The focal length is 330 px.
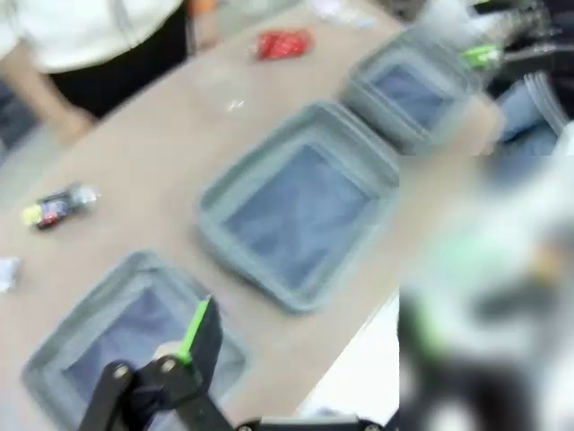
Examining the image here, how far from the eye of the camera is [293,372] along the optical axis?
451 millimetres

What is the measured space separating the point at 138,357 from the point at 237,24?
204.7 cm

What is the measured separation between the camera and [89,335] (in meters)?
0.400

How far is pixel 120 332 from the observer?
0.418m

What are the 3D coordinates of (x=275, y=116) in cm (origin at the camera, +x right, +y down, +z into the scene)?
(-2.7, -19.5, 59.0)

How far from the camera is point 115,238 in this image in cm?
46.8

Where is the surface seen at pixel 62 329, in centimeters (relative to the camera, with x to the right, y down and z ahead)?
(-31.4, 15.0, 35.2)

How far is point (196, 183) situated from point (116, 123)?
0.213 metres

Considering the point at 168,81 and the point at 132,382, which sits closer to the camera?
the point at 132,382

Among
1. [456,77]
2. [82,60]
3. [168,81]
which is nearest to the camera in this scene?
[82,60]

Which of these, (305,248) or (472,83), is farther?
(472,83)

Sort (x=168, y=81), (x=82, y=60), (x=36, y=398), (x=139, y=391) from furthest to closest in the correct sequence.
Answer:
1. (x=168, y=81)
2. (x=82, y=60)
3. (x=36, y=398)
4. (x=139, y=391)

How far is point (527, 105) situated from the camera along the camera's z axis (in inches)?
36.27

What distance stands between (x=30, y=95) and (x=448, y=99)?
0.932 metres

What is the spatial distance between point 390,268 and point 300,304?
204 mm

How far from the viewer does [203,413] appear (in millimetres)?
90

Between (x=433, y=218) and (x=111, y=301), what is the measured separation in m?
0.573

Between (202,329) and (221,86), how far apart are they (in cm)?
56.0

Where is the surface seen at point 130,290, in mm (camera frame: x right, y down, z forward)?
(-238, 104, 436)

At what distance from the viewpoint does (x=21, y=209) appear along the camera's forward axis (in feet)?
1.470

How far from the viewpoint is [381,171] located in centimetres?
53.9

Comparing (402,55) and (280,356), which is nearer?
(280,356)

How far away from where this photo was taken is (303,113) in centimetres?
52.1
